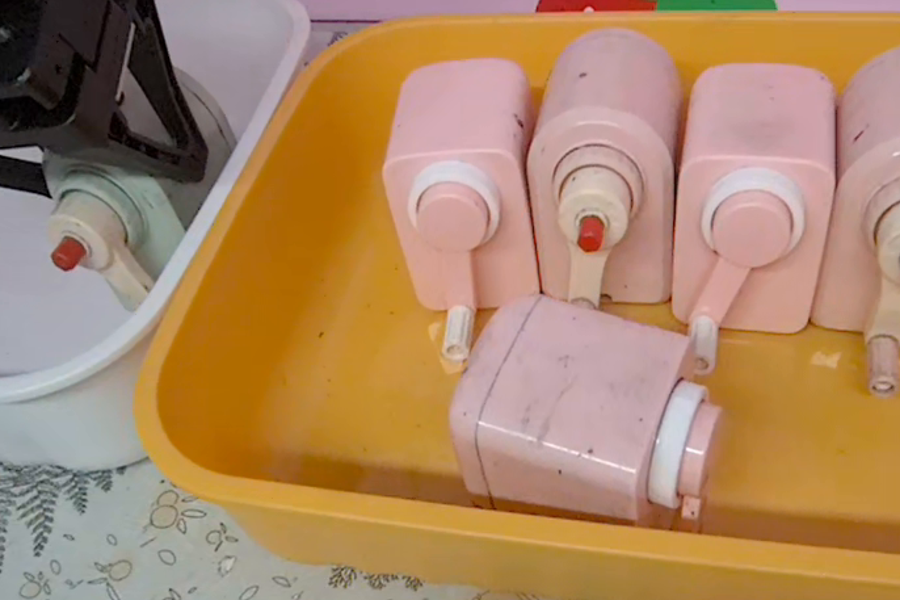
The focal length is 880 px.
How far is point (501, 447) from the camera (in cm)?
25.5
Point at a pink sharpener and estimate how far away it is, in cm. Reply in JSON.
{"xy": [584, 428], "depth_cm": 24.7}
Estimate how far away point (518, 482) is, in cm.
26.3
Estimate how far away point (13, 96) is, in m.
0.272
